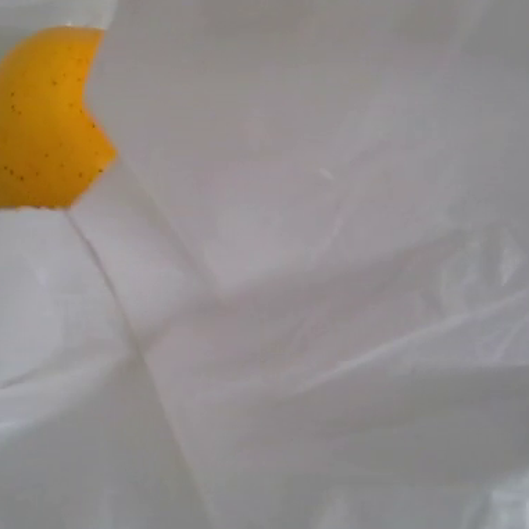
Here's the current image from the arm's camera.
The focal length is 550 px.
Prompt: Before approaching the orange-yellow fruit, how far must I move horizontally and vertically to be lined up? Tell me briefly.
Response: Approximately 69 millimetres to the left and 26 millimetres up.

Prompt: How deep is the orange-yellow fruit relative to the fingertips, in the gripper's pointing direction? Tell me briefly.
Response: Approximately 117 millimetres.

